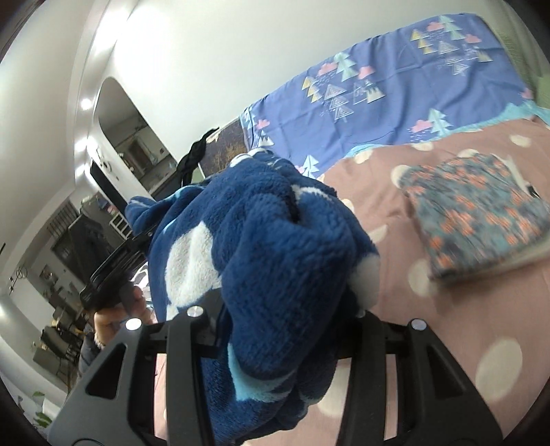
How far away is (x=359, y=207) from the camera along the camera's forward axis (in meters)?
0.512

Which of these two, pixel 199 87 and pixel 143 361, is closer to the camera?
pixel 143 361

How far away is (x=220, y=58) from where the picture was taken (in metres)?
0.975

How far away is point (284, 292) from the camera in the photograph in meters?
0.060

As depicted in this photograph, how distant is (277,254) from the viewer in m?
0.061

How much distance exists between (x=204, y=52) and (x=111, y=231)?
402.9cm

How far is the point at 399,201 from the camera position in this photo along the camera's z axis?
41.5cm

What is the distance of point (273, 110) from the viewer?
0.961 m

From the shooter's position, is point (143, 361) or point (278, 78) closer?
point (143, 361)

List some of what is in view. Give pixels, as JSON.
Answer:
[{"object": "folded floral garment", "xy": [474, 220]}]

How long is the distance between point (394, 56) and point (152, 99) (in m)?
1.819

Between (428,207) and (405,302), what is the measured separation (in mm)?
130

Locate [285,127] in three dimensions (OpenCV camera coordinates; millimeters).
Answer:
(48, -439, 954)

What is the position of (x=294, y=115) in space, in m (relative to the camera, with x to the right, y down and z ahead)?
(0.087, -0.483, 0.909)

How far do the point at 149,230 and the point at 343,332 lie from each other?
0.222 metres

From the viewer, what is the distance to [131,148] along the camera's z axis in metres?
3.282

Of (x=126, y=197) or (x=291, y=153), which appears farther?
(x=126, y=197)

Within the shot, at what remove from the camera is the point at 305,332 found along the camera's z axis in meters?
0.061
